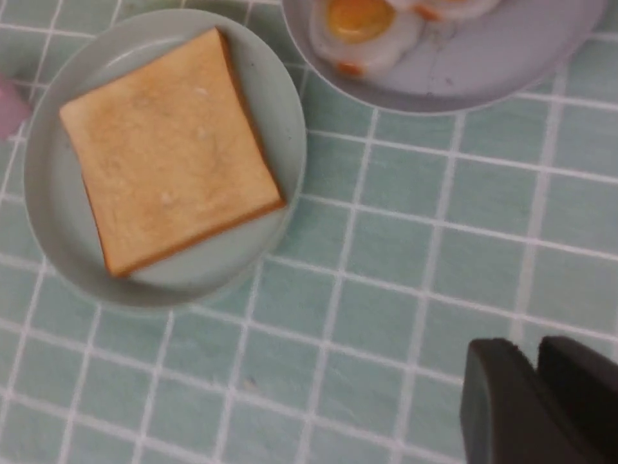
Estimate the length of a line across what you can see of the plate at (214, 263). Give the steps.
Physical span ≈ 18.5 cm
Edges: (25, 158), (305, 158)
Apparent span = 305 - 25 = 280 px
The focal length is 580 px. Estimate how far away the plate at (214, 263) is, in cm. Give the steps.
Depth = focal length · physical span / apparent span = 580 · 18.5 / 280 = 38.3 cm
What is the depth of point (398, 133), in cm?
34.6
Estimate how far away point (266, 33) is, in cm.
38.1
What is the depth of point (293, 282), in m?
0.343
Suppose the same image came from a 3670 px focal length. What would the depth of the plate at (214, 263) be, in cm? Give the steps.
Depth = focal length · physical span / apparent span = 3670 · 18.5 / 280 = 242.5 cm
